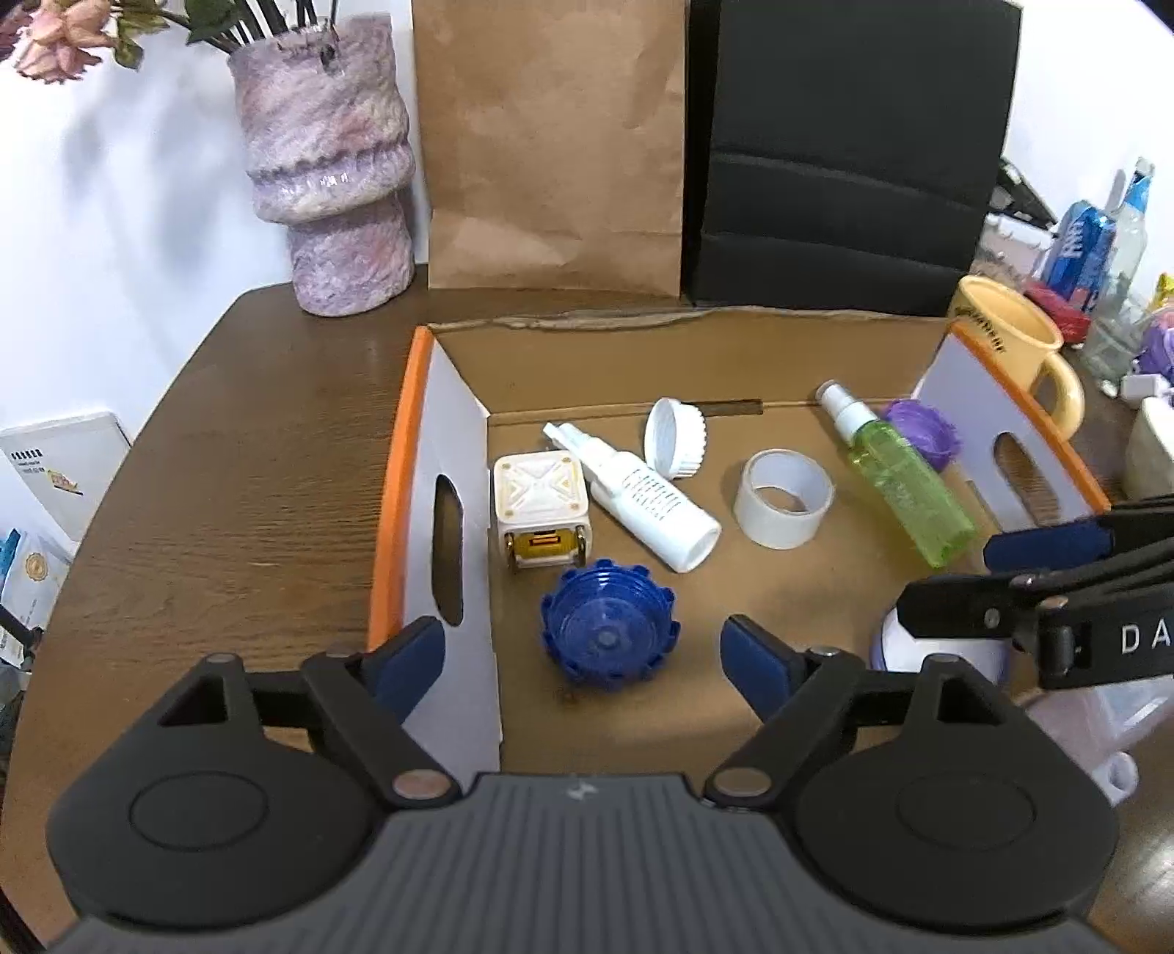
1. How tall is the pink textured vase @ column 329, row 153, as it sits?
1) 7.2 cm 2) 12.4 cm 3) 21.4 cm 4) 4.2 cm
3
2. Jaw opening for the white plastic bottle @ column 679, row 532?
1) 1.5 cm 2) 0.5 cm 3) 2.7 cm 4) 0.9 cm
3
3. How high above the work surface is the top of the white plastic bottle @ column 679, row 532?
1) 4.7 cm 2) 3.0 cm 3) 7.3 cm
2
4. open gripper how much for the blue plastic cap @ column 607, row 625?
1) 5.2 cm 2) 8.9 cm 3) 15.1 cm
1
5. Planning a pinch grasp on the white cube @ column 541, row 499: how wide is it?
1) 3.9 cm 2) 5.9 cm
1
